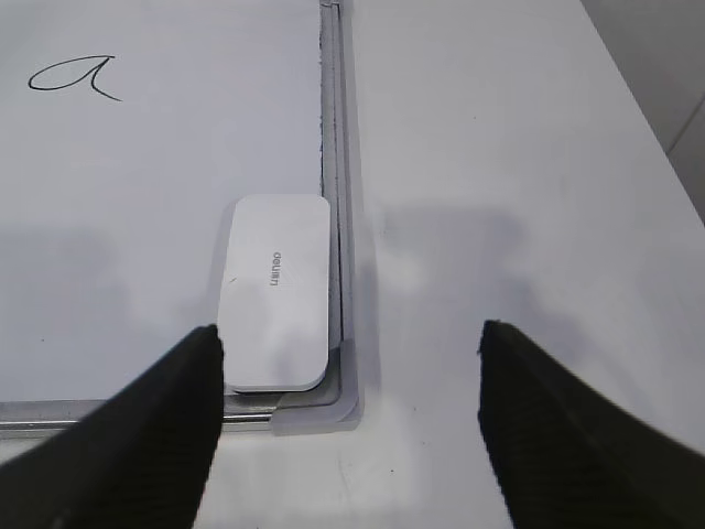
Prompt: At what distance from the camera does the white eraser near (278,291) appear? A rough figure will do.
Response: approximately 12 in

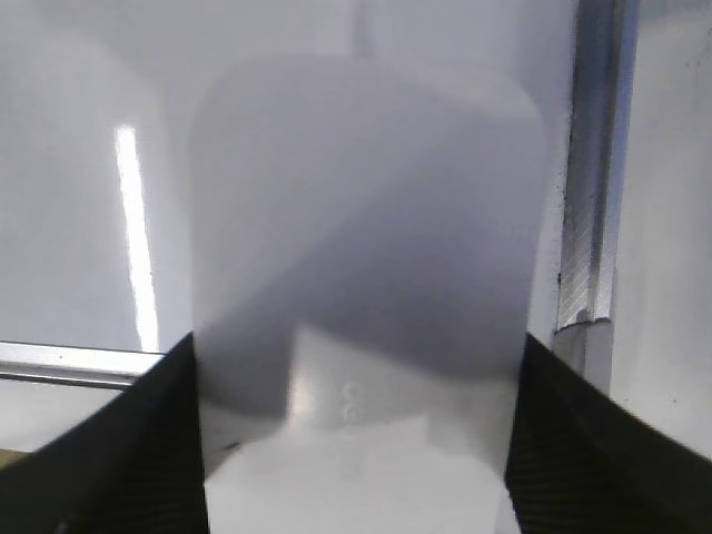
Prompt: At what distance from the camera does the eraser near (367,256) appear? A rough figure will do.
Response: approximately 4 in

